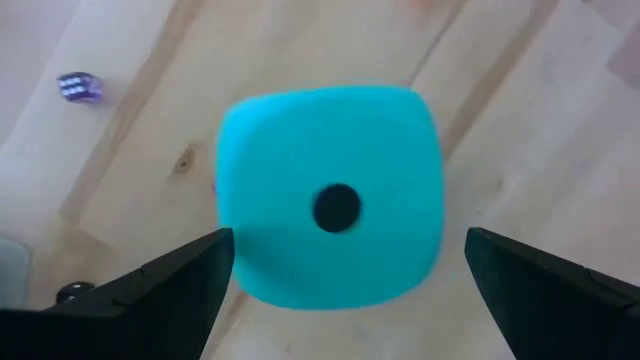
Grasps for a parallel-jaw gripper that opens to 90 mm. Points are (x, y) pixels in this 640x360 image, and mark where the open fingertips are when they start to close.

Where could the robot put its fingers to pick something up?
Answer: [[54, 96], [117, 83]]

